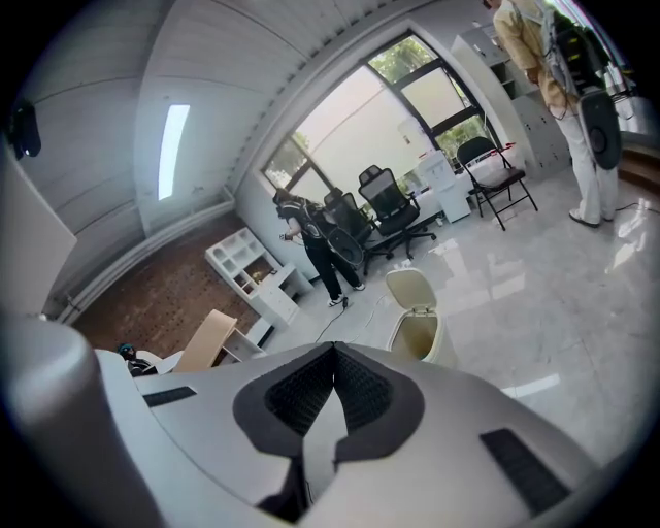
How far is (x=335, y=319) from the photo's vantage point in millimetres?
1693

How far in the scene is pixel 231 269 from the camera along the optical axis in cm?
238.4

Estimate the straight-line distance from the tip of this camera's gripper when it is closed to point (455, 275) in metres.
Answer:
1.296

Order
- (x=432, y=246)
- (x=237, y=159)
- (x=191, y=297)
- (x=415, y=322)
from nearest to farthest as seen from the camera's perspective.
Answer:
(x=415, y=322) < (x=432, y=246) < (x=191, y=297) < (x=237, y=159)

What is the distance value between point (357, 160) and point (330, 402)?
2.830m

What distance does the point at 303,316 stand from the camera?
232.8 centimetres

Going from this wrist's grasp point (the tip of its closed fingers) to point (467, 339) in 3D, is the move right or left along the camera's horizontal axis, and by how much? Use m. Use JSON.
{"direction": "right", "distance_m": 0.706}

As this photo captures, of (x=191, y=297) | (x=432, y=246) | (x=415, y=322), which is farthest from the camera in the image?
(x=191, y=297)

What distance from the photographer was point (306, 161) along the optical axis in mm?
2330

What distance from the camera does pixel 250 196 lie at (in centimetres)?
272.3

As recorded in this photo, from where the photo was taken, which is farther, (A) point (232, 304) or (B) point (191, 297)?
(A) point (232, 304)

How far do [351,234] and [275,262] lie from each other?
1.737 meters

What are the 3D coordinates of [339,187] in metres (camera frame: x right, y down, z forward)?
(0.101, -1.283, 2.418)

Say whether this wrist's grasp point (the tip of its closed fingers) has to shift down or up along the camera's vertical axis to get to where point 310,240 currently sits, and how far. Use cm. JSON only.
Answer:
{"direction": "up", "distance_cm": 31.0}

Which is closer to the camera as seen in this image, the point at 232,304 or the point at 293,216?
the point at 293,216

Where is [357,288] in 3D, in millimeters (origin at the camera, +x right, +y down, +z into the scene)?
(286, 284, 1857)

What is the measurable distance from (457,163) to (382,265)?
1.838 meters

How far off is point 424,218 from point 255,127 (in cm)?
292.0

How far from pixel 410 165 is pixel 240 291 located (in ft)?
10.927

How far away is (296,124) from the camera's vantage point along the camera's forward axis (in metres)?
2.001

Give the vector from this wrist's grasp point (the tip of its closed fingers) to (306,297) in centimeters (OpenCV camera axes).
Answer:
(-50.6, 57.3, 281.1)

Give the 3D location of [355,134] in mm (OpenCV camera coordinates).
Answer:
(318, -1922, 1898)

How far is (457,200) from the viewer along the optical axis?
4.551 feet

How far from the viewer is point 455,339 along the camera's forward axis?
67.2cm

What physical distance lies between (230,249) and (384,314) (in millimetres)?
2664

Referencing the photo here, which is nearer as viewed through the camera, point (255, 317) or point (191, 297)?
point (191, 297)

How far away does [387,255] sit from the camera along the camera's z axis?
194.9 centimetres
